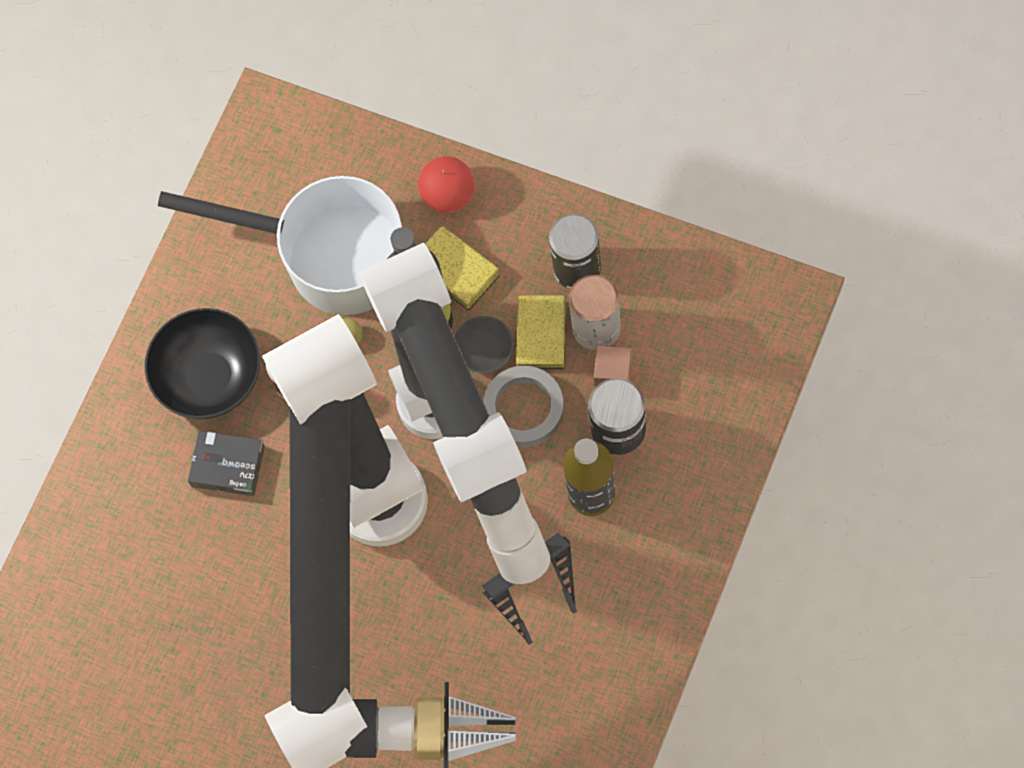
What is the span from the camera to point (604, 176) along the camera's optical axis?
14.194 ft

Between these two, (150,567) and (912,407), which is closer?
(150,567)

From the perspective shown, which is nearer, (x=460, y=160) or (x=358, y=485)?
(x=358, y=485)

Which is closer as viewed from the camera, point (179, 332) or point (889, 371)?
point (179, 332)

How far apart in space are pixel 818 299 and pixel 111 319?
1479 mm

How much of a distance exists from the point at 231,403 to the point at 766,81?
1.449 metres

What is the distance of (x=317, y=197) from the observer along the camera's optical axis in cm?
337.9

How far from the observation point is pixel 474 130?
172.14 inches

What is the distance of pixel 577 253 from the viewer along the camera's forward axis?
3.254m

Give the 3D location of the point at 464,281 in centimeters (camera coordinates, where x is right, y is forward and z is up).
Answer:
(-6.5, 335.3, 14.1)

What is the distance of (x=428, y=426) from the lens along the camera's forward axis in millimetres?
3280

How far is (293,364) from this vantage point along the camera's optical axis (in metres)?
2.898

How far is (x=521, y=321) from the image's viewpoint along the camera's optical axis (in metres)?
3.331

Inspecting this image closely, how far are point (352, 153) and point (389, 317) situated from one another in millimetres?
746

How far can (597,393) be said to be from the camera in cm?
320.1

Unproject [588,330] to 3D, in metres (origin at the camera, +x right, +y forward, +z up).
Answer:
(0.102, 3.262, 0.071)

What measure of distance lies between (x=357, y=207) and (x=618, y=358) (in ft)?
1.451

